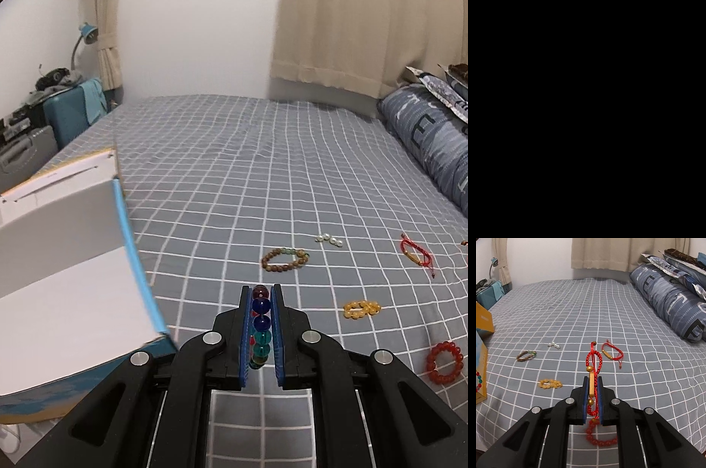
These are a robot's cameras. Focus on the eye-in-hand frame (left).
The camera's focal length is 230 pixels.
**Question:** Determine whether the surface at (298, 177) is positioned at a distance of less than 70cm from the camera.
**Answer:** yep

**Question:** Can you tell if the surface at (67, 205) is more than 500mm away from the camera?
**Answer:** nope

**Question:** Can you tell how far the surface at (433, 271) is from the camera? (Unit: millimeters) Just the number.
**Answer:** 305

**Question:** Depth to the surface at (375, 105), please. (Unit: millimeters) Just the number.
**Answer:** 937

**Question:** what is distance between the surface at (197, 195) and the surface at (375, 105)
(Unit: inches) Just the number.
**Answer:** 44.0

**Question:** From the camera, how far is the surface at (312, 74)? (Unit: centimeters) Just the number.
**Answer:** 83.4

